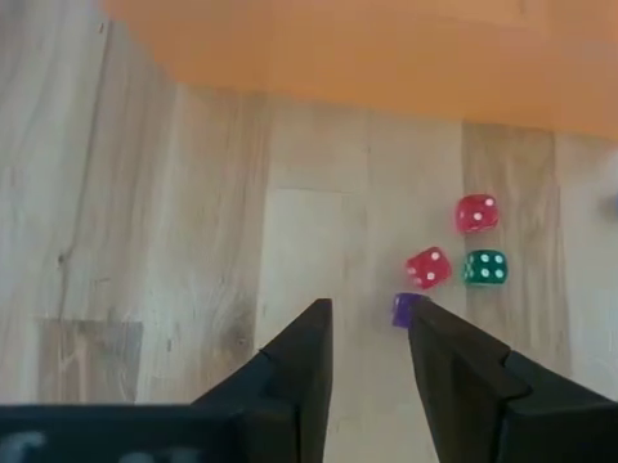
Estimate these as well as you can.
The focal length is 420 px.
(1) Estimate depth: the surface at column 572, row 332.
Solution: roughly 17.0 centimeters
(2) Is distance camera to the surface at column 522, row 145 smaller than 8.2 centimeters? (Y/N)
Solution: N
(3) If I'm looking through this camera, how far away is the surface at column 344, row 385?
Solution: roughly 16.5 centimeters
(4) depth of the surface at column 554, row 139
Solution: roughly 18.9 centimeters
(5) Range to the surface at column 496, row 233?
Solution: roughly 17.9 centimeters
(6) The surface at column 99, row 328 — depth?
Solution: roughly 16.8 centimeters
(7) How far does the surface at column 216, row 187 lie from the point of view of this shot?
Solution: roughly 18.1 centimeters
